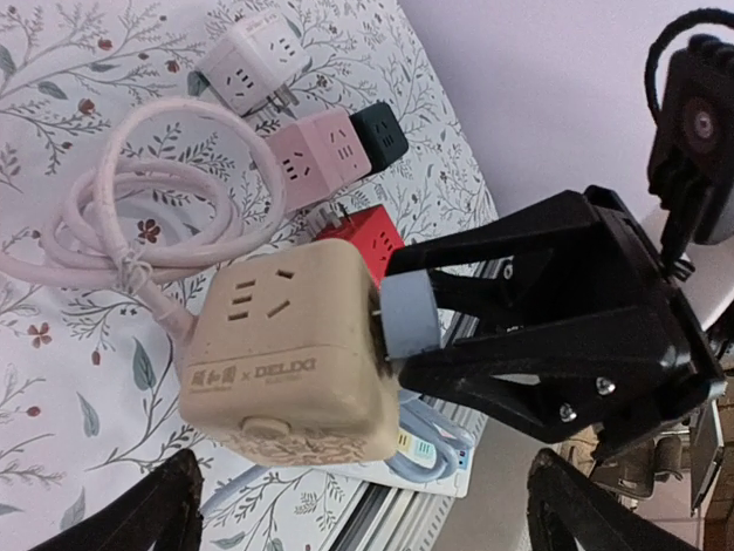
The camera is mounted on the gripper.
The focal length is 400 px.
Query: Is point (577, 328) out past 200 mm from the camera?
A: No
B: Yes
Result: A
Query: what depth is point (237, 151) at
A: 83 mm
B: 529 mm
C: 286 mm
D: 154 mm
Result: C
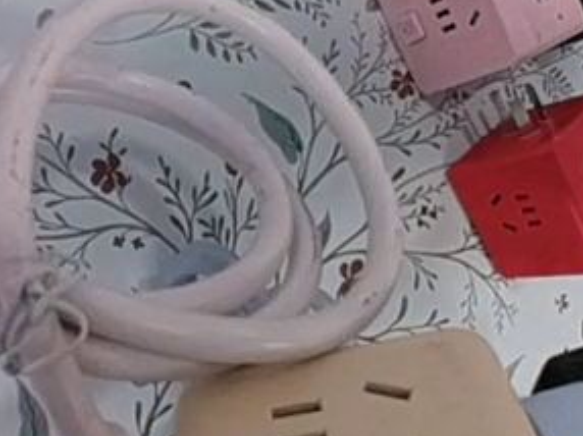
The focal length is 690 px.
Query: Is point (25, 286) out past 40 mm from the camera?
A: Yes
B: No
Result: A
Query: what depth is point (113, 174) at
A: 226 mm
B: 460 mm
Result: A
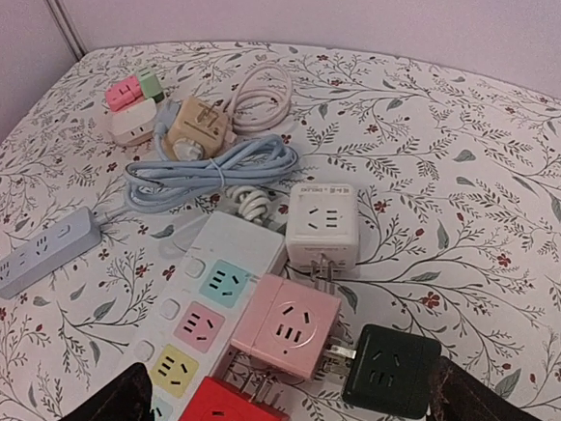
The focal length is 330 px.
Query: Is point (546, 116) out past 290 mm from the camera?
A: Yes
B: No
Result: A
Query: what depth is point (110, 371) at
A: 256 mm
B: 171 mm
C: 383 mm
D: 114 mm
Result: A
